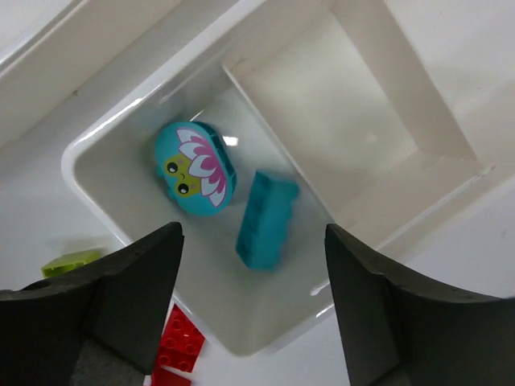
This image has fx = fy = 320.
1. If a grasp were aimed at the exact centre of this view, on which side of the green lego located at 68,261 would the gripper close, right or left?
right
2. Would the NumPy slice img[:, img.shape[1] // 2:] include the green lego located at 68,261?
no
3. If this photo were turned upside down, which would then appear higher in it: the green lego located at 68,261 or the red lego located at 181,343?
the red lego
